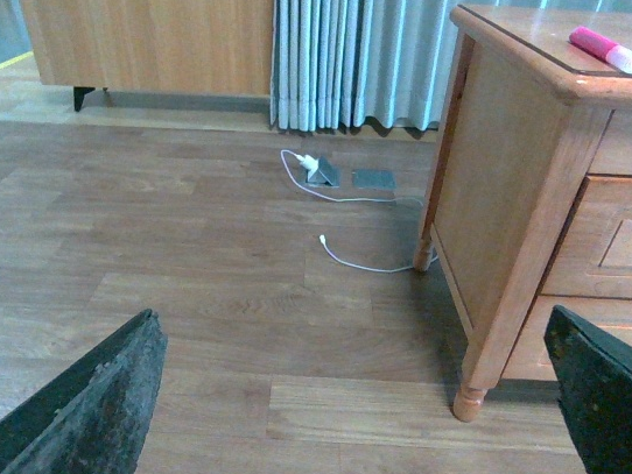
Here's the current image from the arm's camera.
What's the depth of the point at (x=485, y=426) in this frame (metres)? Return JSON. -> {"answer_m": 0.695}
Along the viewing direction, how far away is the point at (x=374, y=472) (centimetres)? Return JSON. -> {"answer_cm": 62.7}
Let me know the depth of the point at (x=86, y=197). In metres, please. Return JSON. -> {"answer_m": 1.154}
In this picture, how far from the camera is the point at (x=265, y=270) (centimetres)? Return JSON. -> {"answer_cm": 97.7}
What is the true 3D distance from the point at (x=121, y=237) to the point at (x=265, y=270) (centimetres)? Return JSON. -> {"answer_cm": 34.5}
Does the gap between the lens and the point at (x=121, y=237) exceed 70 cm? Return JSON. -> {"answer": true}
